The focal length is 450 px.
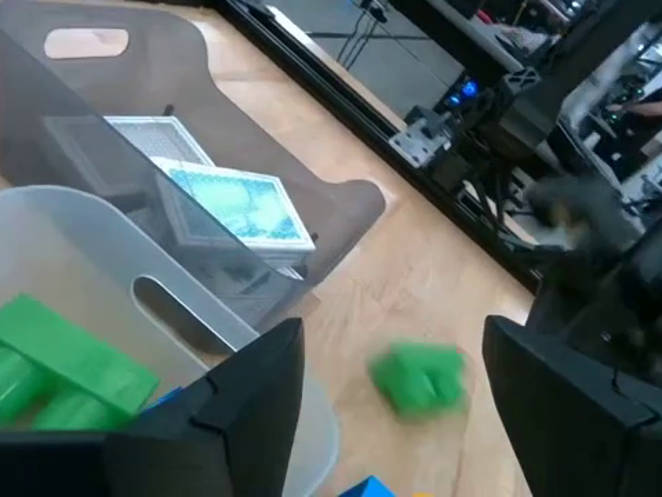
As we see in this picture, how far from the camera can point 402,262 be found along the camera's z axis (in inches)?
16.48

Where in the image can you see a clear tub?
(141,262)

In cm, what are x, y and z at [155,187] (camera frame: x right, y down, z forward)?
(-7.8, -2.7, 20.3)

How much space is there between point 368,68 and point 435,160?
3.045 m

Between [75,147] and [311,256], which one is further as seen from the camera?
[311,256]

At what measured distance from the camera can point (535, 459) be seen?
8.1 cm

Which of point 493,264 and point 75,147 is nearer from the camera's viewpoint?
point 75,147

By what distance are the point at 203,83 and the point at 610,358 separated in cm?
31.1

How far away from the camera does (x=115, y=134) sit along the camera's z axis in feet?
0.649

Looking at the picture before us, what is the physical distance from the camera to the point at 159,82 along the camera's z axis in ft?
1.057

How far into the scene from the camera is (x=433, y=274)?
44.0cm

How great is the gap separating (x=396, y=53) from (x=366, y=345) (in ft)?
11.075

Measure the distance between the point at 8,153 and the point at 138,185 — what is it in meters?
0.089

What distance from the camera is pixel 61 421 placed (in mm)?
160

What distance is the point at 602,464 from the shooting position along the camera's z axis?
0.062m

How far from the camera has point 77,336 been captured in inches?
6.84

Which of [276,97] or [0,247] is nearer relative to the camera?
[0,247]

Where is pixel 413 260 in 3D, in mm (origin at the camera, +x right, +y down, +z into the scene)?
(81, 12, 434)
